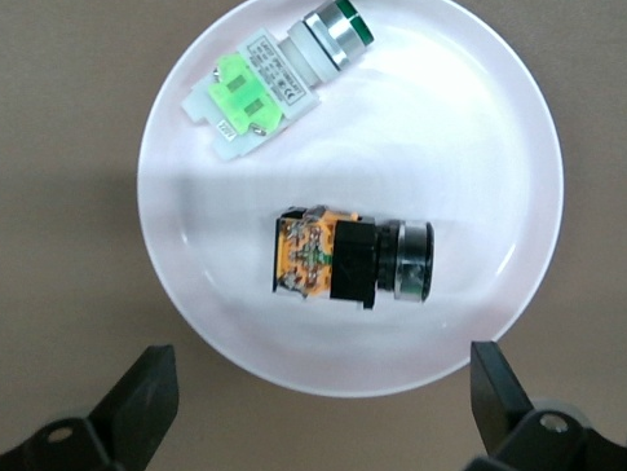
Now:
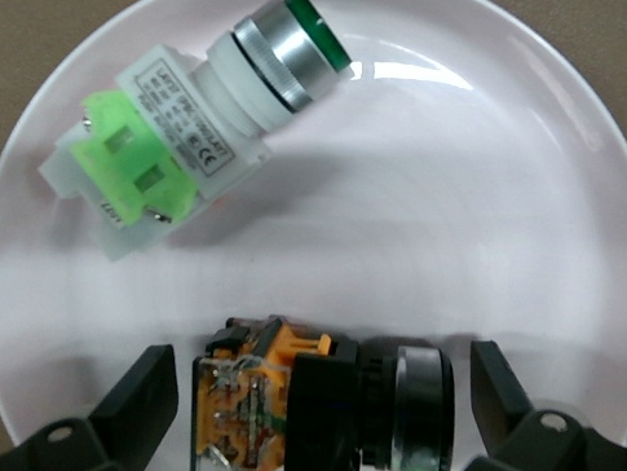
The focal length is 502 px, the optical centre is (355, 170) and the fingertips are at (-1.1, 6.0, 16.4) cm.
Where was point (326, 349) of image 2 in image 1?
[356, 218]
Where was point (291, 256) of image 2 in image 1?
[332, 165]
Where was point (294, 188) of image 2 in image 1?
[334, 121]
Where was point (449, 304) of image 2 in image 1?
[431, 198]
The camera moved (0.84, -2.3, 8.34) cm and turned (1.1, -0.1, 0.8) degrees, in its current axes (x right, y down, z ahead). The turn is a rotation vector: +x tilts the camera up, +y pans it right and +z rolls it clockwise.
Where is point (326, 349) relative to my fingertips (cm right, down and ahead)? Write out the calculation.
In image 1: (356, 218)
Lens distortion: small
With the camera's turn undone = (356, 218) rotated by (-1.1, 0.1, -0.8) degrees = (358, 228)
Disparity in y = 228 - 349 = -121 px
Pixels from centre = 228 - 170 = 58 px
Depth = (focal length * move down - pixels from centre * move ahead) / disparity = (502 * (-2.3) - 58 * 8.34) / (-121) = (-1154.6 - 483.72) / (-121) = -1638.32 / (-121) = 13.5 cm
Right of the camera = (x - centre x) * depth / focal length = (326 - 355) * 13.5 / 502 = -0.8 cm
Down from the camera = (y - centre y) * depth / focal length = (349 - 170) * 13.5 / 502 = 4.8 cm
Offset = (right, down, depth) - fingertips = (-0.8, 4.8, 13.5) - (-1.1, 6.0, 16.4) = (0.3, -1.2, -2.9) cm
Between the fingers? maybe
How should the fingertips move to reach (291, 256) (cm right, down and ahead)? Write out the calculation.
In image 1: (332, 165)
Lens distortion: small
With the camera's turn undone = (332, 165) rotated by (-1.1, 0.1, -0.8) degrees = (333, 175)
Disparity in y = 175 - 256 = -81 px
Pixels from centre = 175 - 170 = 5 px
Depth = (focal length * move down - pixels from centre * move ahead) / disparity = (502 * (-2.3) - 5 * 8.34) / (-81) = (-1154.6 - 41.7) / (-81) = -1196.3 / (-81) = 14.8 cm
Right of the camera = (x - centre x) * depth / focal length = (291 - 355) * 14.8 / 502 = -1.9 cm
Down from the camera = (y - centre y) * depth / focal length = (256 - 170) * 14.8 / 502 = 2.5 cm
Offset = (right, down, depth) - fingertips = (-1.9, 2.5, 14.8) - (-1.1, 6.0, 16.4) = (-0.8, -3.5, -1.6) cm
Between the fingers? no
